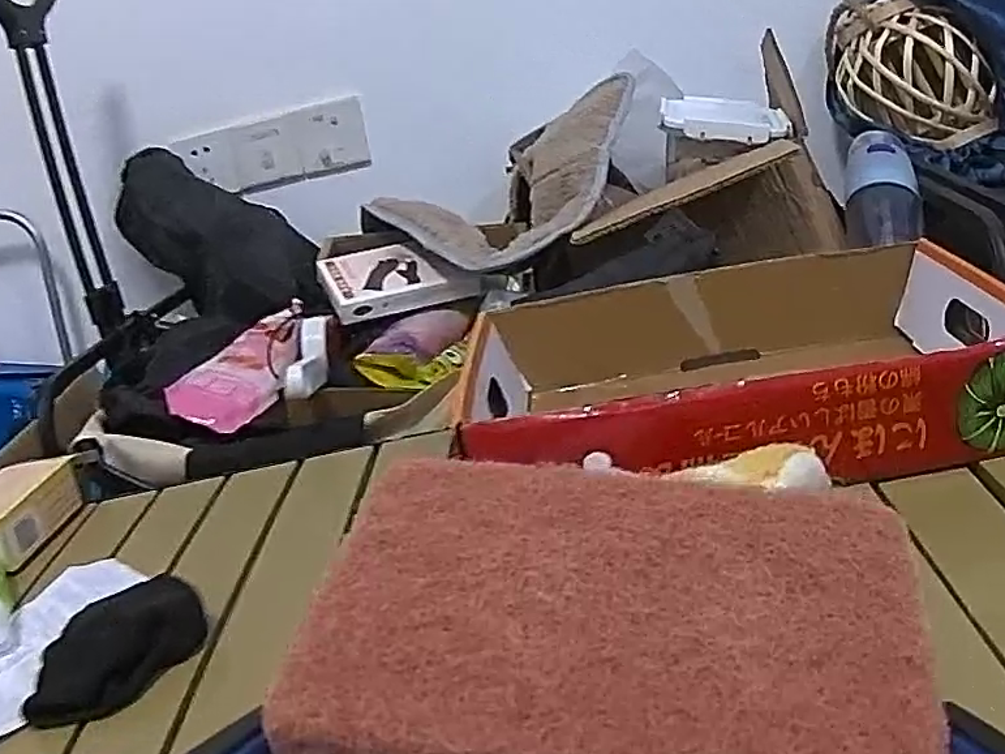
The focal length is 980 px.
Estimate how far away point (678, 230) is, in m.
0.840
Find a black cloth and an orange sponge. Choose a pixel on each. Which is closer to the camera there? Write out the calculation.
Black cloth: pixel (137, 634), depth: about 45.0 cm
Orange sponge: pixel (571, 675), depth: about 13.2 cm
Depths: 13.2 < 45.0
Closer to the camera: orange sponge
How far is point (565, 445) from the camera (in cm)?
49.5
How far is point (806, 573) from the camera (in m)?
0.149
